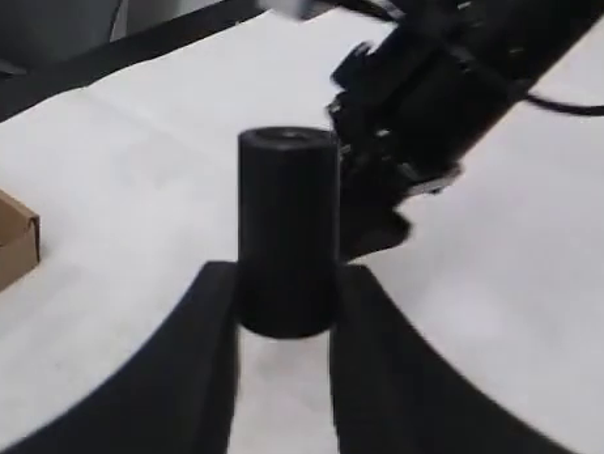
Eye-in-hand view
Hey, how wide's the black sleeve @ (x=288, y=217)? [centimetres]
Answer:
Width-wise, the black sleeve @ (x=288, y=217) comes in at 1.9 cm.
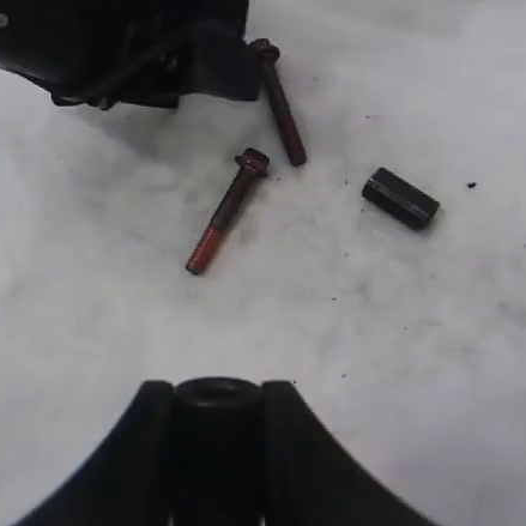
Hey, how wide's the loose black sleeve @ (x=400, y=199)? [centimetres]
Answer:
Width-wise, the loose black sleeve @ (x=400, y=199) comes in at 1.7 cm.
